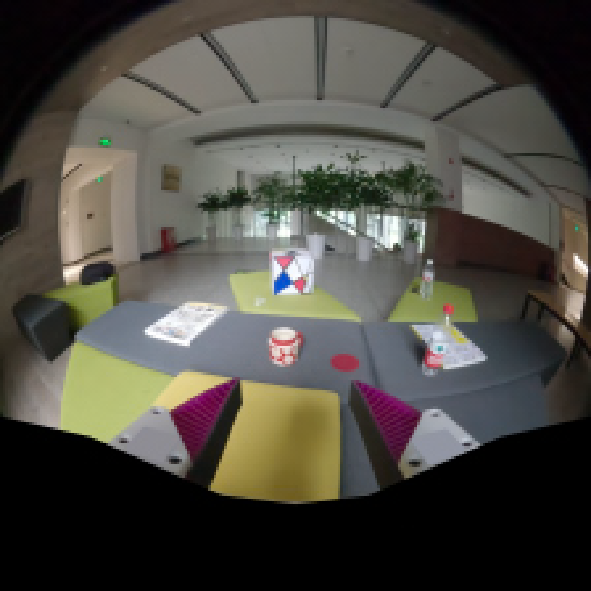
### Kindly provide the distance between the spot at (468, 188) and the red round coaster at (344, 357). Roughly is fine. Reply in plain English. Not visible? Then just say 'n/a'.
It comes to 8.87 m.

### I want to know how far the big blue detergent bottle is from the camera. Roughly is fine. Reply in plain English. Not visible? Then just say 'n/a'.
n/a

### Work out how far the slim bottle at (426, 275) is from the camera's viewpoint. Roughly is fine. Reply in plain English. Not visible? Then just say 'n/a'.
Maybe 1.20 m.

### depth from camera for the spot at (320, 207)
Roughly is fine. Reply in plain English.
I'd say 3.75 m.

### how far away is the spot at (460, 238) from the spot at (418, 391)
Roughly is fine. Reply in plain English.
Close to 4.75 m.

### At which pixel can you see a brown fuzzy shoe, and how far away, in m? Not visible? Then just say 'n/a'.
n/a

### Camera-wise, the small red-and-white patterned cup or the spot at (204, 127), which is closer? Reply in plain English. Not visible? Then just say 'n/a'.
the small red-and-white patterned cup

